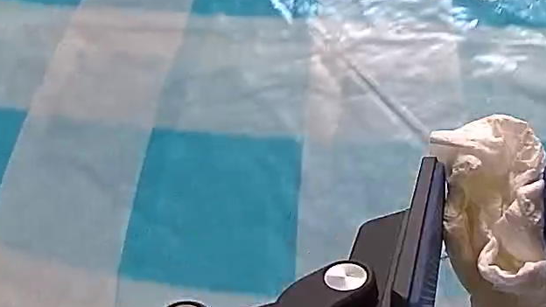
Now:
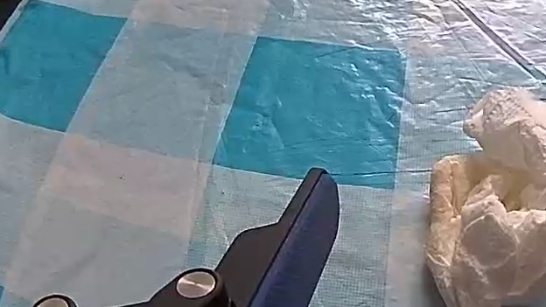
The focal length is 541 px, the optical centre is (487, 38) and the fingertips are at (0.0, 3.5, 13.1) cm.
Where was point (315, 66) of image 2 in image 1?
[211, 161]
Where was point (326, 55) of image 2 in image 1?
[222, 147]
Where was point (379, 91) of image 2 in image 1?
[275, 186]
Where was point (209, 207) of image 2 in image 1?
out of view
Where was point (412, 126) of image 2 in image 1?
[310, 226]
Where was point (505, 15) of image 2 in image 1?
[408, 83]
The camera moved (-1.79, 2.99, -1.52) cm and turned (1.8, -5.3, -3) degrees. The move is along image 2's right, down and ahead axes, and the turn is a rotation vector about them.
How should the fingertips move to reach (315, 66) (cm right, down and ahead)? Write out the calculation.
In image 1: (211, 161)
Lens distortion: too large to triangulate
Depth ≈ 17.3 cm
Right of the camera ≈ -5.7 cm
Down from the camera ≈ 0.9 cm
Offset = (right, down, depth) − fingertips = (-5.7, 0.9, 17.3) − (0.0, 3.5, 13.1) = (-5.7, -2.6, 4.2) cm
Between the fingers? no
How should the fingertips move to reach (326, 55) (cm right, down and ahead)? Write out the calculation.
In image 1: (222, 147)
Lens distortion: too large to triangulate
Depth ≈ 17.7 cm
Right of the camera = (x − centre x) × depth / focal length = (326 − 487) × 17.7 / 541 = -5.3 cm
Down from the camera = (y − centre y) × depth / focal length = (55 − 38) × 17.7 / 541 = 0.6 cm
Offset = (right, down, depth) − fingertips = (-5.3, 0.6, 17.7) − (0.0, 3.5, 13.1) = (-5.3, -2.9, 4.6) cm
Between the fingers? no
